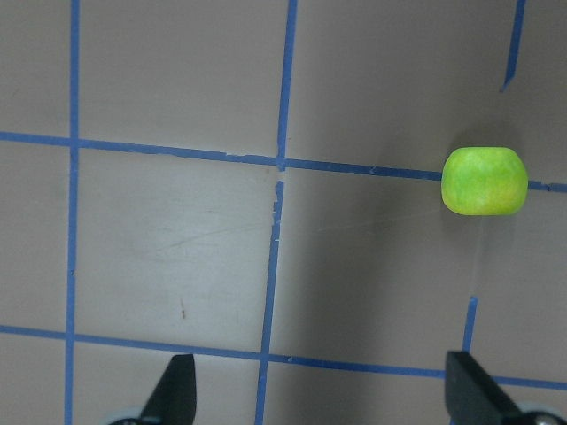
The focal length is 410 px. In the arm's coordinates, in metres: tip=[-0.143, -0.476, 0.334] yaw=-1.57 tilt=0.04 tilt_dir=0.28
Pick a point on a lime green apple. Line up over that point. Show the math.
Lime green apple: pixel (485, 179)
Where the gripper would land: (302, 242)
Gap right in the picture ≈ 0.177 m
Gap up in the picture ≈ 0.070 m
Picture right, in the arm's axes = (cos(yaw), sin(yaw)) = (cos(-1.57), sin(-1.57)) = (0.001, -1.000)
Picture up, in the arm's axes = (-sin(yaw), cos(yaw)) = (1.000, 0.001)
Move = gap right × picture right + gap up × picture up = 0.177 × (0.001, -1.000) + 0.070 × (1.000, 0.001) = (0.070, -0.177) m
Goal = tip + move = (-0.143, -0.476) + (0.070, -0.177) = (-0.073, -0.653) m
Distance to move = √(0.070² + (-0.177)²) = 0.190 m
Already lined up (within 0.02 m)? 0.190 ≥ 0.02, so no
